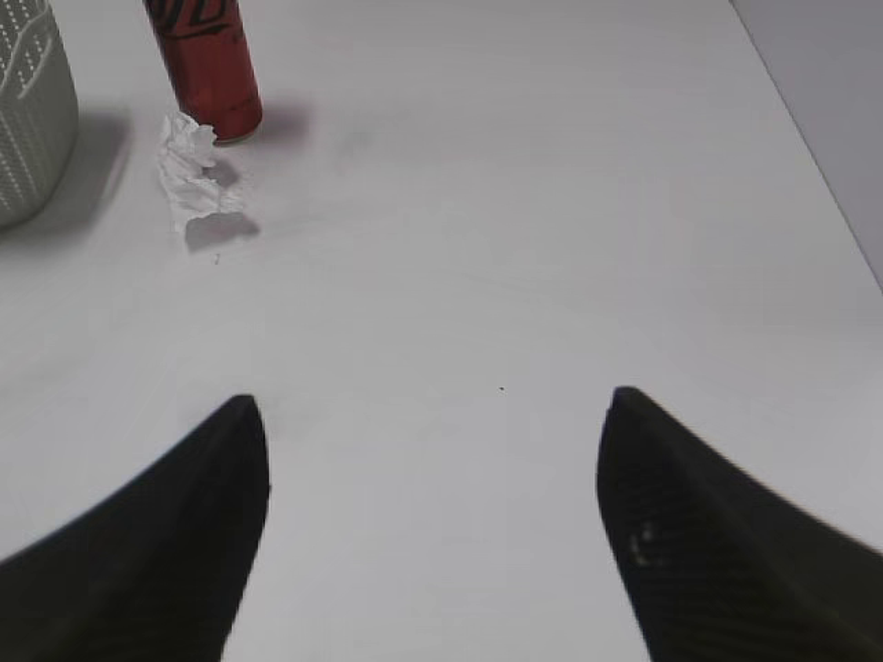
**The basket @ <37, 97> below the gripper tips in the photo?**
no

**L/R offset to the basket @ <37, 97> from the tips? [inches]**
left 9.8 in

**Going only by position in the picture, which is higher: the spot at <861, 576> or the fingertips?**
the fingertips

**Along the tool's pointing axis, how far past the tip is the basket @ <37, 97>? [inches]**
roughly 14.2 in

